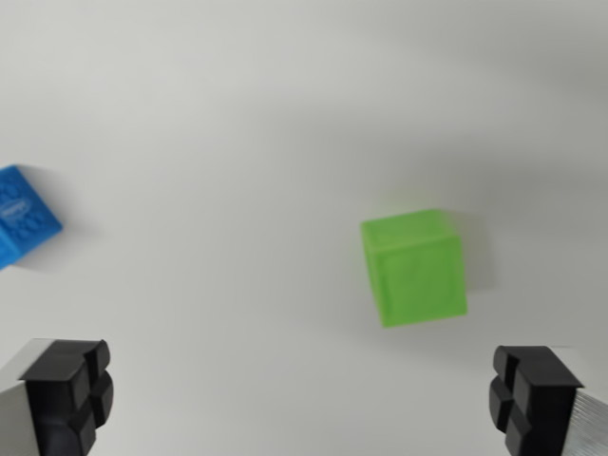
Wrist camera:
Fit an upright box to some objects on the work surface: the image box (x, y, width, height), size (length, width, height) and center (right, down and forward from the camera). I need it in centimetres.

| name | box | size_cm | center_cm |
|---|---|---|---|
| green block | [361, 210, 105, 117] | [5.6, 5.5, 5.6] | [7.0, 2.3, 31.5] |

